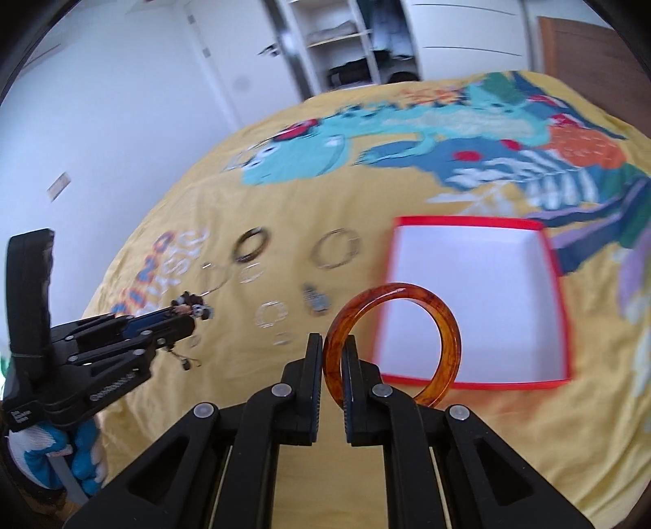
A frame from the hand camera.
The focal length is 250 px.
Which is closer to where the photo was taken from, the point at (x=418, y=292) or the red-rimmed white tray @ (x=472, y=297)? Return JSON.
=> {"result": "point at (x=418, y=292)"}
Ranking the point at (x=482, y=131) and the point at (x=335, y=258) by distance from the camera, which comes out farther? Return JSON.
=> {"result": "point at (x=482, y=131)"}
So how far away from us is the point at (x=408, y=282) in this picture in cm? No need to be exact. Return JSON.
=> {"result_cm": 29}
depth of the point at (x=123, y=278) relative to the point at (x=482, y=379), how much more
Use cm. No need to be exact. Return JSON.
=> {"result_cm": 35}
